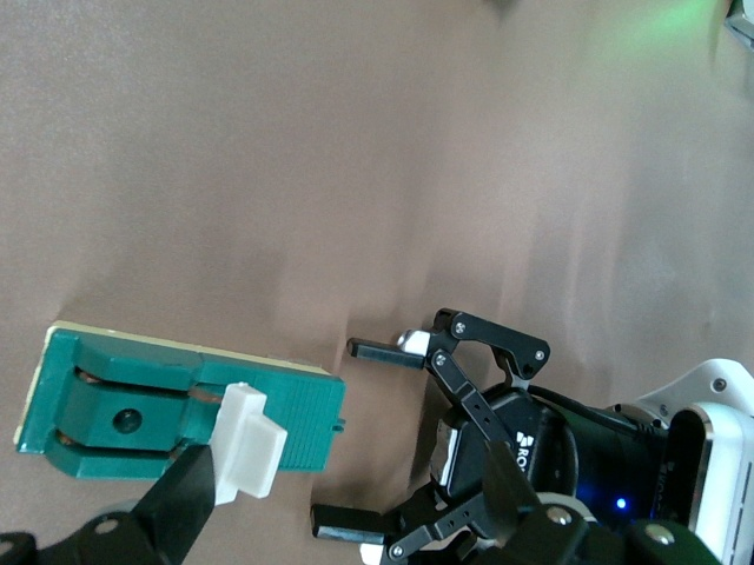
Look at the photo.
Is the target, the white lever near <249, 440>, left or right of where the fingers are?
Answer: Left!
